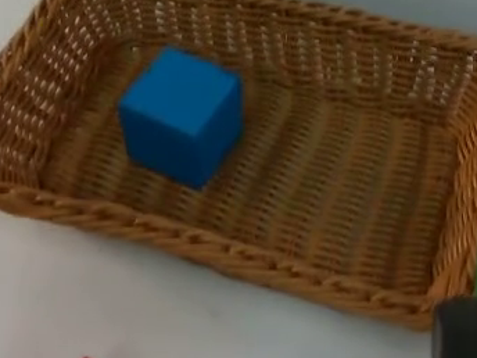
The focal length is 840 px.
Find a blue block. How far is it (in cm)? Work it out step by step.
Pixel: (179, 110)
Opposite edges: (155, 171), (206, 61)
Size in pixels = √((206 - 155)² + (171 - 61)²) = 121 px
Actual size ≈ 7.1 cm
Distance = focal length × actual size / size in pixels = 840 × 7.1 / 121 = 49.3 cm
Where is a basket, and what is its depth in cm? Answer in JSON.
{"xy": [361, 186], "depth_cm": 50.0}
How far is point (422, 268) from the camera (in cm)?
45.9
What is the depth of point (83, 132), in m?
0.52
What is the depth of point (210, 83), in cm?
47.5
